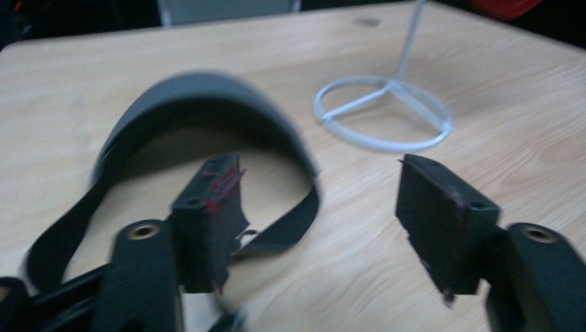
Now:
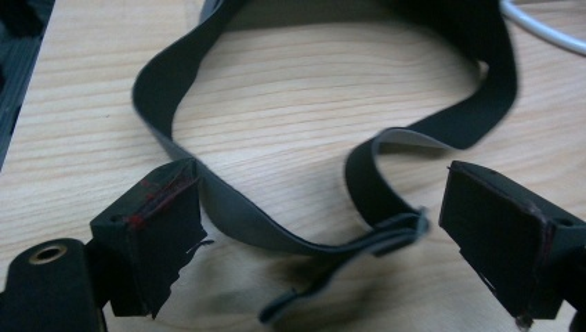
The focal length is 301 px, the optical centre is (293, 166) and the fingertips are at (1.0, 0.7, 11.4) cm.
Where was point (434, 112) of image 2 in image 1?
[281, 216]
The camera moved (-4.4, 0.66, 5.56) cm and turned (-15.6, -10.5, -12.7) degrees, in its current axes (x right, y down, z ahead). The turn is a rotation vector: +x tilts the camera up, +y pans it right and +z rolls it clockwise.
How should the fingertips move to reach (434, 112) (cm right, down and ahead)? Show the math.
Match in image 1: (281, 216)
Lens distortion: small
Without the rotation = (281, 216) rotated by (15.6, 10.5, 12.7) degrees = (335, 136)
Disparity in x = 335 − 434 = -99 px
Pixels from centre = 335 − 293 = 42 px
Depth = (focal length × move right − pixels from centre × move ahead) / disparity = (301 × (-4.4) − 42 × 5.56) / (-99) = (-1324.4 − 233.52) / (-99) = -1557.92 / (-99) = 15.7 cm
Right of the camera = (x − centre x) × depth / focal length = (434 − 293) × 15.7 / 301 = 7.4 cm
Down from the camera = (y − centre y) × depth / focal length = (112 − 166) × 15.7 / 301 = -2.8 cm
Offset = (right, down, depth) − fingertips = (7.4, -2.8, 15.7) − (1.0, 0.7, 11.4) = (6.4, -3.5, 4.3) cm
Would closing now pinch that exact spot? no
